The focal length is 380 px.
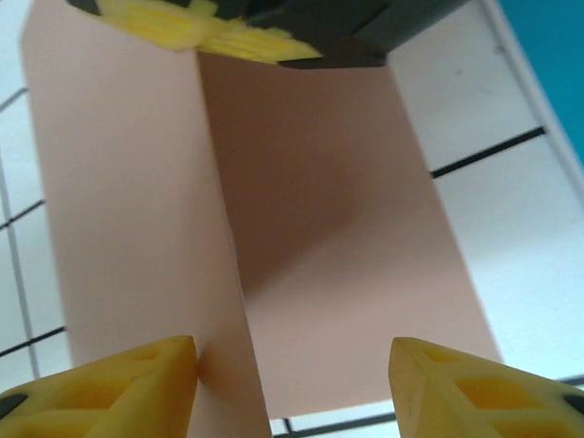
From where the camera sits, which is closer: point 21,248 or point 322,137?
point 322,137

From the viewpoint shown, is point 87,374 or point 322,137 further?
point 322,137

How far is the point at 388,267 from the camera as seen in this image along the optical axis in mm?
184

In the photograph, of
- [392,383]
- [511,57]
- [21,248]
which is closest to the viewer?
[392,383]

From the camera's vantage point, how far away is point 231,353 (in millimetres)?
89

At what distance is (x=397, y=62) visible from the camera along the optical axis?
0.187 meters

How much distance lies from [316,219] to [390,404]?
0.096 metres

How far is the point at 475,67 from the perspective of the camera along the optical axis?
173 millimetres

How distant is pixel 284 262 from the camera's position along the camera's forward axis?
206 millimetres

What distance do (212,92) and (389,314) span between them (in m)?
0.160

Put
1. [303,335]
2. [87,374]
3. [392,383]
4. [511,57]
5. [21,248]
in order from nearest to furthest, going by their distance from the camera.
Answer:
[87,374]
[392,383]
[511,57]
[303,335]
[21,248]

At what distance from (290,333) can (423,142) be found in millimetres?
118

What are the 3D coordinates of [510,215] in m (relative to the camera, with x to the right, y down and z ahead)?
(0.095, -0.002, 0.165)

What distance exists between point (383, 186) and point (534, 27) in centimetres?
9.3

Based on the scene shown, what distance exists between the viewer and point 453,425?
2.41 inches

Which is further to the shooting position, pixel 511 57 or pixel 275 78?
pixel 275 78

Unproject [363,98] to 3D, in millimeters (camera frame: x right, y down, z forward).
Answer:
(36, -61, 193)

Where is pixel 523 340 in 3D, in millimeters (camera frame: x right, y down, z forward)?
(98, 51, 161)

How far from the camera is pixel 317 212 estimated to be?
0.200 m

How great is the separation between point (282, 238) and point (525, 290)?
0.116 meters

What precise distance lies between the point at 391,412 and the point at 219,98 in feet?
0.629

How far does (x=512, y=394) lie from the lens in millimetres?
69

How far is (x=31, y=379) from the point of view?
0.947ft
